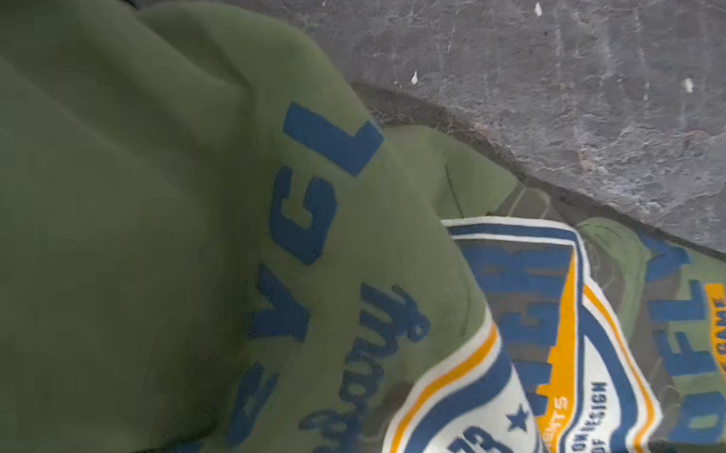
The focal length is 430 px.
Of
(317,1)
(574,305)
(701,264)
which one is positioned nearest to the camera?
(574,305)

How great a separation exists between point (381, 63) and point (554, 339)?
0.369ft

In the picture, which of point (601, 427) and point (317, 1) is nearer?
point (601, 427)

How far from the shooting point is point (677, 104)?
206mm

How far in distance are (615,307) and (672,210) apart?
5.4cm

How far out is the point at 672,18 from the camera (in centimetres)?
20.8

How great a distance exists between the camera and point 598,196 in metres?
0.195

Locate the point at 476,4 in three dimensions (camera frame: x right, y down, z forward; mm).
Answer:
(42, -81, 189)

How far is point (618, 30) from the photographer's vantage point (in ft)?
0.664

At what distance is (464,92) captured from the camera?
185 mm

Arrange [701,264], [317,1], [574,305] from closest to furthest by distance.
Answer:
1. [574,305]
2. [317,1]
3. [701,264]

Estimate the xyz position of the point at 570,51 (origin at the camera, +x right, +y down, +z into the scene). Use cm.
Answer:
(8.1, -6.5, 19.7)

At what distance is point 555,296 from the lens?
151 mm

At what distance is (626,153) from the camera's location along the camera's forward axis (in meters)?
0.199

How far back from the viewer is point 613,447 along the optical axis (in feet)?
0.520

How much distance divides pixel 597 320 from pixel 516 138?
0.073m

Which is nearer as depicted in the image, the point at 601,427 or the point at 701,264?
the point at 601,427

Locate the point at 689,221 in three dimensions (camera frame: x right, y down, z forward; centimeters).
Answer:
(13.4, 0.0, 20.5)

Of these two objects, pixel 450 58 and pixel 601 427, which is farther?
pixel 450 58

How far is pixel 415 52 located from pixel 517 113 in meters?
0.047

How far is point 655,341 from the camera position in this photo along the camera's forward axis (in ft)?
0.580

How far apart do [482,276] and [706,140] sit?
13.1 centimetres

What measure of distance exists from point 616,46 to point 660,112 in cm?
3.2
